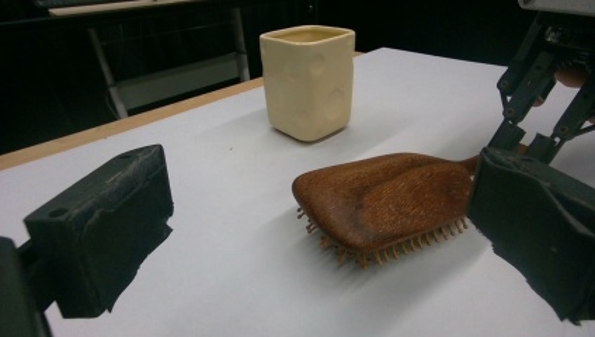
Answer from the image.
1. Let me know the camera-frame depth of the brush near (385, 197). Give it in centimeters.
roughly 20.4cm
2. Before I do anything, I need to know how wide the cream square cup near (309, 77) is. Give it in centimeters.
roughly 9.8cm
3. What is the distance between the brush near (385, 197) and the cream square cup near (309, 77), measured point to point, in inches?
roughly 5.9in
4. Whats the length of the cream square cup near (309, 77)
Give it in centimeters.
roughly 14.0cm
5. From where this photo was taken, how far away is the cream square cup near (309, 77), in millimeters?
roughly 295mm
